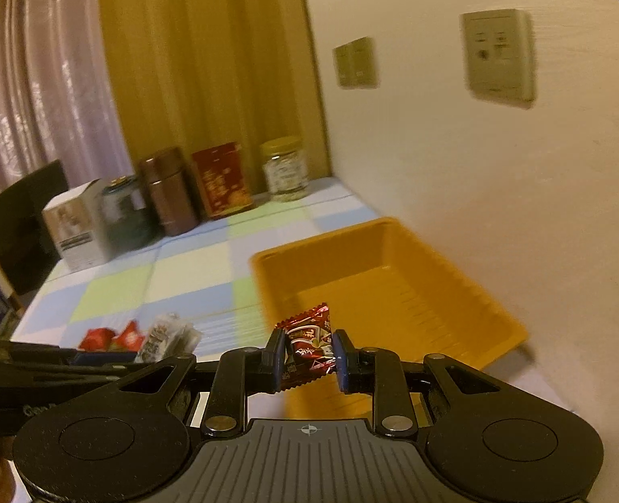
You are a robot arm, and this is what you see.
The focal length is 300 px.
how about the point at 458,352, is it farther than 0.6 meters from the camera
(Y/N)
N
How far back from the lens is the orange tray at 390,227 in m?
0.409 meters
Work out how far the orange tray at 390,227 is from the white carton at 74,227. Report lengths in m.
0.669 meters
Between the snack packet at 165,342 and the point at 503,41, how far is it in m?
0.351 meters
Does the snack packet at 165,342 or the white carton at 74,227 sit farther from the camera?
the white carton
